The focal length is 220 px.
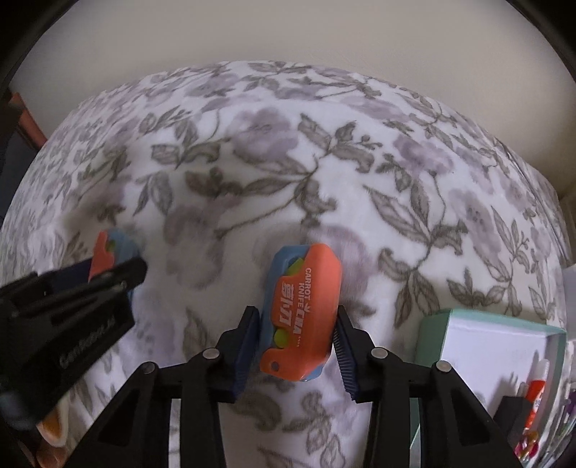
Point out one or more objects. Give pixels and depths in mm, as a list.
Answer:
- orange-and-blue carrot knife [302, 313]: 102 mm
- mint-edged box [432, 334]: 104 mm

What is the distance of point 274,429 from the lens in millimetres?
103

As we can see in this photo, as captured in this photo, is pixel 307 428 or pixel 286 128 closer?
pixel 307 428

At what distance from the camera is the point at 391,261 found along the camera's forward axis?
0.138 m

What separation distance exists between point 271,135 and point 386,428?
20.5 centimetres

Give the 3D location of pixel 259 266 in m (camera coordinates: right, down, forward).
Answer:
(-0.020, 0.008, 0.137)

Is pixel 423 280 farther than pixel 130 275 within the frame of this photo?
Yes

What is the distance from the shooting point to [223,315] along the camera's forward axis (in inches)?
4.99

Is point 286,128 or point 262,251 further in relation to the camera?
point 286,128

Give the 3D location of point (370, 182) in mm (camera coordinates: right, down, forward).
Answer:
(61, -55, 158)

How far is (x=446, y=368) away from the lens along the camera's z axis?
0.200 ft

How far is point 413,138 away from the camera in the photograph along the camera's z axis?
0.180 metres

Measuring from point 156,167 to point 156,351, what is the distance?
157 millimetres

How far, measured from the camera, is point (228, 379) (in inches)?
2.71

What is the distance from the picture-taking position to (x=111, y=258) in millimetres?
119

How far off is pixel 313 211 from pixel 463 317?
0.124m

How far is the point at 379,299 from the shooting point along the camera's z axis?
0.130 meters

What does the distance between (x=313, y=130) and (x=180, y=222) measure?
0.136 metres
